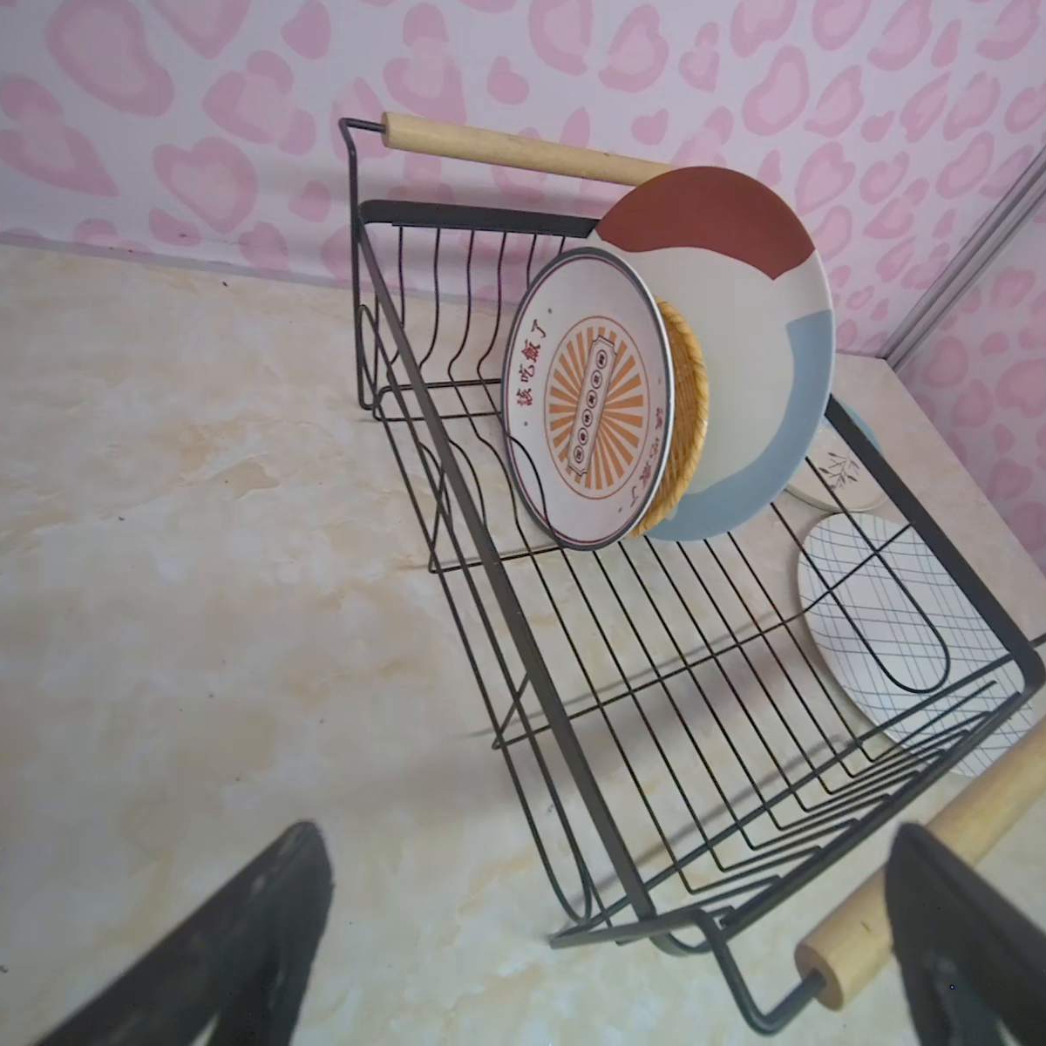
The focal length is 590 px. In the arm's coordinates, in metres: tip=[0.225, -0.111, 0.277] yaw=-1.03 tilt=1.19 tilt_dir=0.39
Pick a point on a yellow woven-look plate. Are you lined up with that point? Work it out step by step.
Yellow woven-look plate: at (696, 383)
Going straight down, the gripper lands at: (403, 992)
Error right in the picture ≈ 0.114 m
Error up in the picture ≈ 0.302 m
Picture right, in the arm's axes = (cos(yaw), sin(yaw)) = (cos(-1.03), sin(-1.03)) = (0.515, -0.857)
Picture up, in the arm's axes = (-sin(yaw), cos(yaw)) = (0.857, 0.515)
Move = error right × picture right + error up × picture up = 0.114 × (0.515, -0.857) + 0.302 × (0.857, 0.515) = (0.318, 0.058) m
New position = tip + move = (0.225, -0.111) + (0.318, 0.058) = (0.543, -0.053) m
Length of the move = √(0.318² + 0.058²) = 0.323 m
Lined up (within 0.02 m)? 0.323 ≥ 0.02, so no
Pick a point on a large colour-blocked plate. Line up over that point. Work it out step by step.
Large colour-blocked plate: at (707, 234)
Going straight down, the gripper lands at: (403, 992)
Error right in the picture ≈ 0.105 m
Error up in the picture ≈ 0.389 m
Picture right, in the arm's axes = (cos(yaw), sin(yaw)) = (cos(-1.03), sin(-1.03)) = (0.515, -0.857)
Picture up, in the arm's axes = (-sin(yaw), cos(yaw)) = (0.857, 0.515)
Move = error right × picture right + error up × picture up = 0.105 × (0.515, -0.857) + 0.389 × (0.857, 0.515) = (0.387, 0.110) m
New position = tip + move = (0.225, -0.111) + (0.387, 0.110) = (0.612, -0.001) m
Length of the move = √(0.387² + 0.110²) = 0.402 m
Lined up already (within 0.02 m)? 0.402 ≥ 0.02, so no
